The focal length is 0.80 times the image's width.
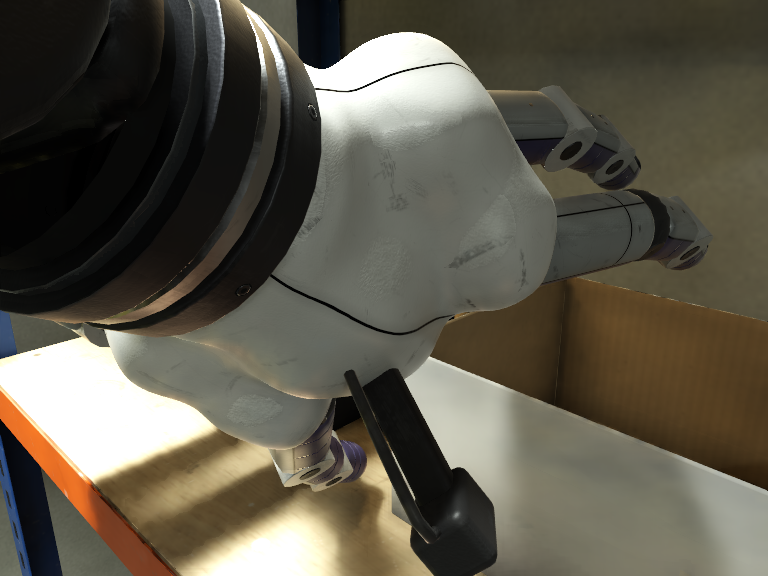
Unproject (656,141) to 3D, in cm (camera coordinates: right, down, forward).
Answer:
(23.9, -12.9, 54.7)

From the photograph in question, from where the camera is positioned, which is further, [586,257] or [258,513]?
[258,513]

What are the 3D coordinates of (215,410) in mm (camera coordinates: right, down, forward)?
(-56, 41, 207)

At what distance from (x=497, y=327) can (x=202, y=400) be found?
260 mm

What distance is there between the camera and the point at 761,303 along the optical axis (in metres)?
0.517

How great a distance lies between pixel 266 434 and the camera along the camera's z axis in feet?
0.683

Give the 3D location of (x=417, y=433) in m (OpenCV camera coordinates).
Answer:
(0.010, 0.041, 0.177)

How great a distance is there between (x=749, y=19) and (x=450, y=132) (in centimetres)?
44.3

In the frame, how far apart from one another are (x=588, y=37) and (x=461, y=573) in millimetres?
534

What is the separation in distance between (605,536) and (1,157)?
272 millimetres

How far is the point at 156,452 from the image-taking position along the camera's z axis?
1.496 ft

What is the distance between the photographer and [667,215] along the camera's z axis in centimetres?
25.6

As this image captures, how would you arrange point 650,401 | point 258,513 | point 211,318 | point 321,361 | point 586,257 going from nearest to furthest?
point 211,318 → point 321,361 → point 586,257 → point 258,513 → point 650,401

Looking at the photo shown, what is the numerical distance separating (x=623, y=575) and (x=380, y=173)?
0.222 metres

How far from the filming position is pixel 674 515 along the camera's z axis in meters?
0.252

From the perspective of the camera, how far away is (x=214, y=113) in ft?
0.358

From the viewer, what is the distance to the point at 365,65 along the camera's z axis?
16.7cm

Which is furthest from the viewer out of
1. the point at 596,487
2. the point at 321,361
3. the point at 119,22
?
the point at 596,487

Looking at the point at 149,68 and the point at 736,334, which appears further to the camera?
the point at 736,334

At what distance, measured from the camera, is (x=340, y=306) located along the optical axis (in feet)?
0.518

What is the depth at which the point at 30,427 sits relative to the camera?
50.4 centimetres

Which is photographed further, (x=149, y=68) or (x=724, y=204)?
(x=724, y=204)

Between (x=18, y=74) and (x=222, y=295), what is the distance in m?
0.067
